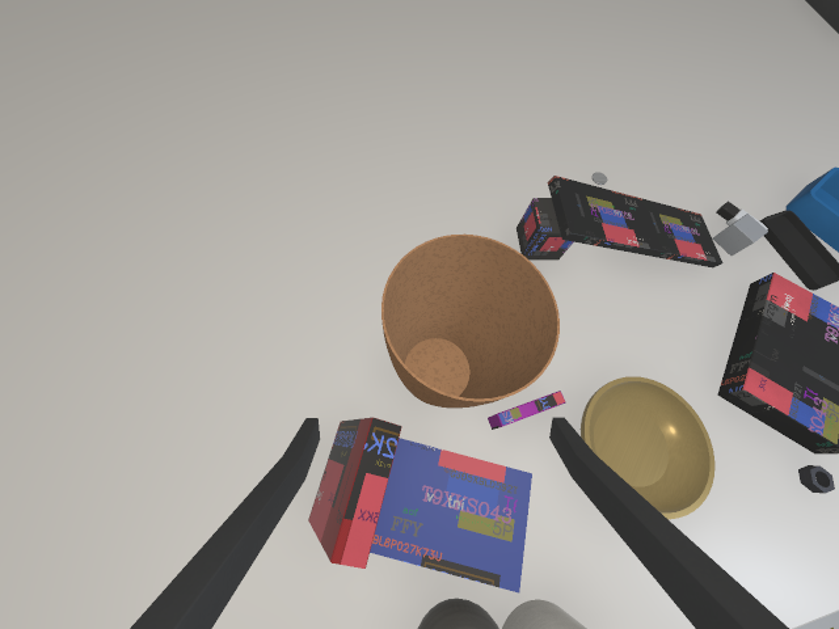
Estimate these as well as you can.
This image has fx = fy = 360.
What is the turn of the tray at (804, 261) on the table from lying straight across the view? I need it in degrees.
69
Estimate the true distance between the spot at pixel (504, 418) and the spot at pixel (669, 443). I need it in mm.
156
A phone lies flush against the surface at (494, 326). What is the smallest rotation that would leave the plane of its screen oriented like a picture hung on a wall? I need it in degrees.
9
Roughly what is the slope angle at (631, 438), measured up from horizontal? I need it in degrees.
0
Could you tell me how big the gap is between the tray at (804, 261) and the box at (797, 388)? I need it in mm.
37
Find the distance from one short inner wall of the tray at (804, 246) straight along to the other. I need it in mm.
92
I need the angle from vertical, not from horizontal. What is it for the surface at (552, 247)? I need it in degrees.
0
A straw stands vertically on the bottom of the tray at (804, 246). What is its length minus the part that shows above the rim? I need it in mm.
8
